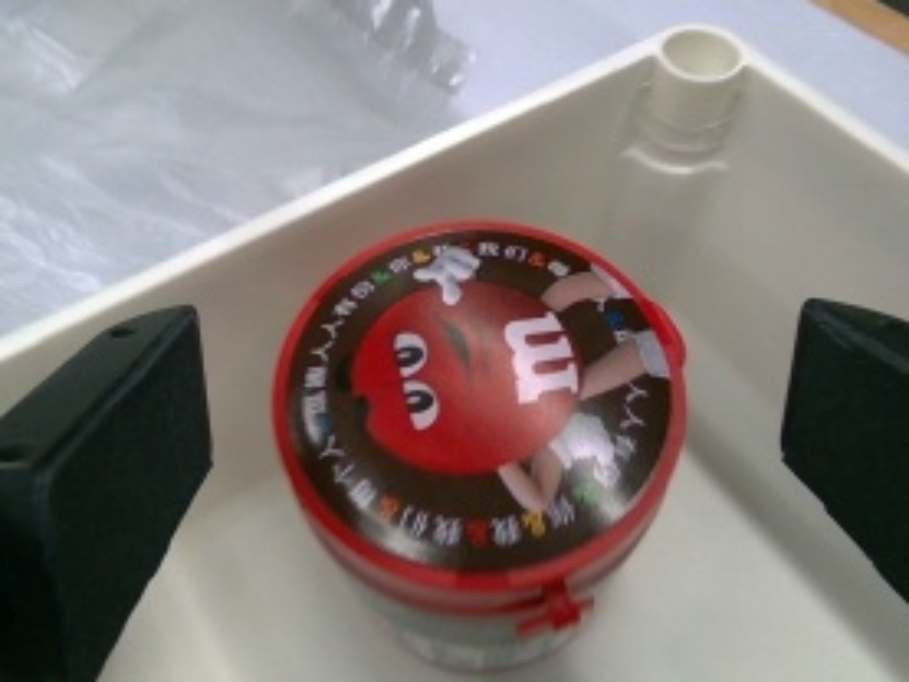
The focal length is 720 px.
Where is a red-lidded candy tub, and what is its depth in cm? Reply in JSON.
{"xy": [480, 421], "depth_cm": 10.7}
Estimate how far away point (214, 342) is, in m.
0.137
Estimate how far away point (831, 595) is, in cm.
16.2
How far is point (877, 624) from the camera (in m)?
0.158
